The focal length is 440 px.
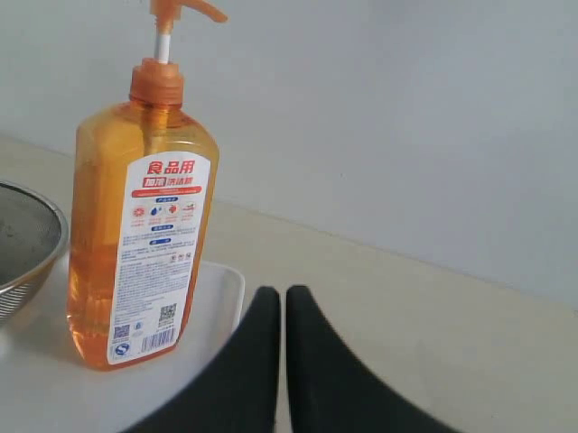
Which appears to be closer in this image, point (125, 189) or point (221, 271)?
point (125, 189)

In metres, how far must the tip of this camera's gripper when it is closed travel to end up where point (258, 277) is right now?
0.426

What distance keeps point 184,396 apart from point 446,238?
63.1 centimetres

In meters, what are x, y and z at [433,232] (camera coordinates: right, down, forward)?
(0.211, 0.050, 0.649)

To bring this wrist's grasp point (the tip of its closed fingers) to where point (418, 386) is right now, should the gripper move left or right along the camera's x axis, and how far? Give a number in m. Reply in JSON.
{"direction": "right", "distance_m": 0.127}

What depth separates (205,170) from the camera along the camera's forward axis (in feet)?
1.052

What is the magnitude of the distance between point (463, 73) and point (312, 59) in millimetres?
190

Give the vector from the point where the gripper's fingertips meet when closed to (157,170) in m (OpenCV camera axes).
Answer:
(-0.086, -0.050, 0.177)

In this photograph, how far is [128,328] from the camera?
0.346 metres

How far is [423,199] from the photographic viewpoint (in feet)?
2.072

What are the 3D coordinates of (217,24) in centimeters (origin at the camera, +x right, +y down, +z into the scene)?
(-9.3, -23.0, 59.5)

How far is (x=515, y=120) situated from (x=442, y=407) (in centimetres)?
35.6

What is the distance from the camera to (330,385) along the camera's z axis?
0.235 feet

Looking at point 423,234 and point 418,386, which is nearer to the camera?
point 418,386

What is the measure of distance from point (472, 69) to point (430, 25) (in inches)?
2.94

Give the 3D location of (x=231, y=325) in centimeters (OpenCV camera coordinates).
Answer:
(-5.5, 12.7, 44.3)

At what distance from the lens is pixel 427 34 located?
0.544m

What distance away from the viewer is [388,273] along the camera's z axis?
62.3 centimetres

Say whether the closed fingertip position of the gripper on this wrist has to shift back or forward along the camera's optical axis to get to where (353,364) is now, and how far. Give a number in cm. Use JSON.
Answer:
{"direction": "back", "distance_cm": 4.1}

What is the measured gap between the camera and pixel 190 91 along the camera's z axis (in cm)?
64.0

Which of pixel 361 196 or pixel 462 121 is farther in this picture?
pixel 361 196

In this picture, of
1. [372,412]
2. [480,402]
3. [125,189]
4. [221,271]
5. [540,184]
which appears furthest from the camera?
[540,184]

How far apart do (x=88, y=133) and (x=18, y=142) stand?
529 mm

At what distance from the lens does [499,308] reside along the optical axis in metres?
0.611

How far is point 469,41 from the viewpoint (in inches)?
21.21

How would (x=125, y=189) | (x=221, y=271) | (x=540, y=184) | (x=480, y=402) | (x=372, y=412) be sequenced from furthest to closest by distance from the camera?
(x=540, y=184) → (x=221, y=271) → (x=480, y=402) → (x=125, y=189) → (x=372, y=412)
